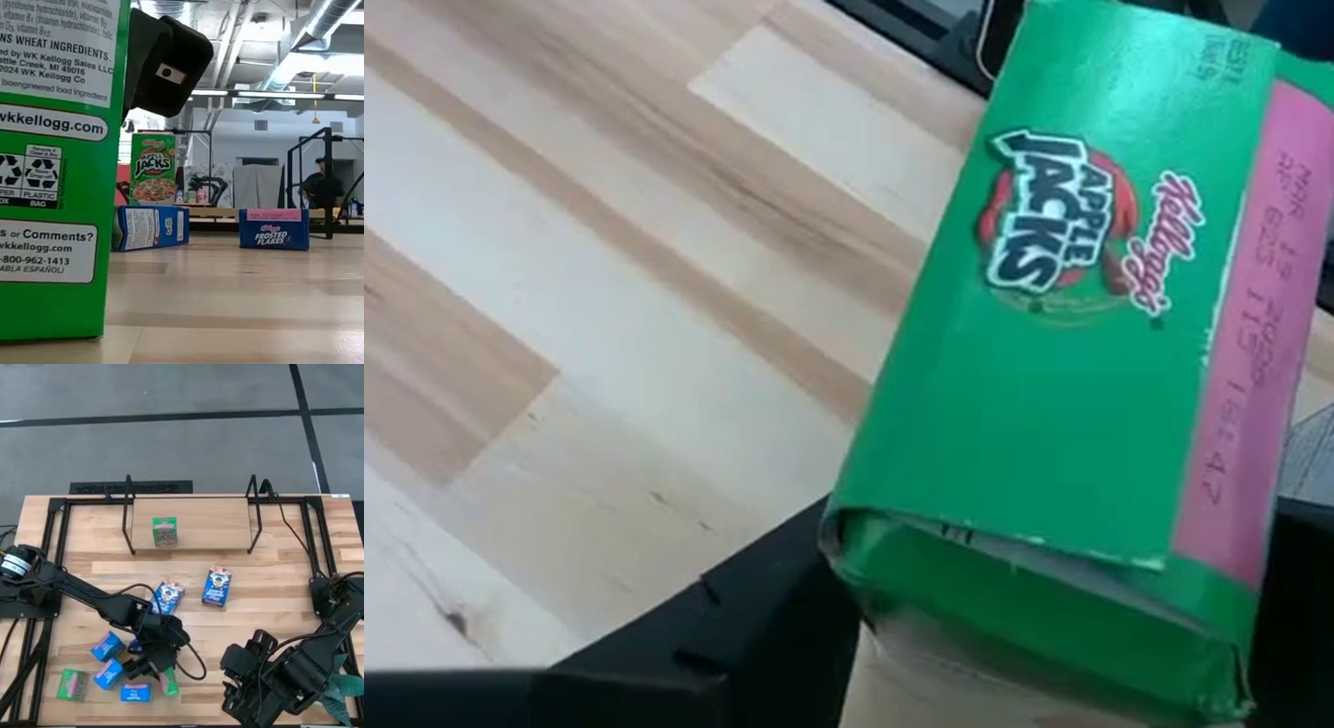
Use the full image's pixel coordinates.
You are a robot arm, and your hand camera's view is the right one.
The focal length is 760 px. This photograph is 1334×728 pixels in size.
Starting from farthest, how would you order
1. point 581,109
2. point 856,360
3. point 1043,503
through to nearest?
point 581,109
point 856,360
point 1043,503

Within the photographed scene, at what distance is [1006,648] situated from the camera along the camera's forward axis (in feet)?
0.228

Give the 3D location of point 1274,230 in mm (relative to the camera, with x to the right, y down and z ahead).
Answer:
(42, -13, 71)

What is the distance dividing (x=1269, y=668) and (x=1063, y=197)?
5.4 centimetres

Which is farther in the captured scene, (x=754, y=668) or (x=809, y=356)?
(x=809, y=356)

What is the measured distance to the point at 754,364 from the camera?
7.94 inches

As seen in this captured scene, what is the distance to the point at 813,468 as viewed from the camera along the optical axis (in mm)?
190

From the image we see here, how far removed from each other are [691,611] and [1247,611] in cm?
5.0

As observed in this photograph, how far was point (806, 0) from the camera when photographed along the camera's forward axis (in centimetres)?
25.3

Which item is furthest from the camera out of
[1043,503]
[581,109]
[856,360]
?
[581,109]

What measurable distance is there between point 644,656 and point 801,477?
0.127m

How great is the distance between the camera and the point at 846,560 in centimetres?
7.0

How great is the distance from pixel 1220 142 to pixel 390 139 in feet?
0.751

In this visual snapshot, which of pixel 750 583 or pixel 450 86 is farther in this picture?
pixel 450 86

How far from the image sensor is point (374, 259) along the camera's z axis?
0.214 m

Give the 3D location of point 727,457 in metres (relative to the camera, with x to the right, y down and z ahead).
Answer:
(-0.029, 0.023, 0.192)

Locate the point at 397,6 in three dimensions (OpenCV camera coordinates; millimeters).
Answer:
(-134, -108, 249)

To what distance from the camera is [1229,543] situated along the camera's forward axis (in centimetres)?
6.2

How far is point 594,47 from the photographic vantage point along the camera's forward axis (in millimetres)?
244

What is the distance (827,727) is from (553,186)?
0.182 metres

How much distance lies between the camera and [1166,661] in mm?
63

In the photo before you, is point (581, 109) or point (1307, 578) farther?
point (581, 109)

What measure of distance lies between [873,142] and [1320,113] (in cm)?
16.4
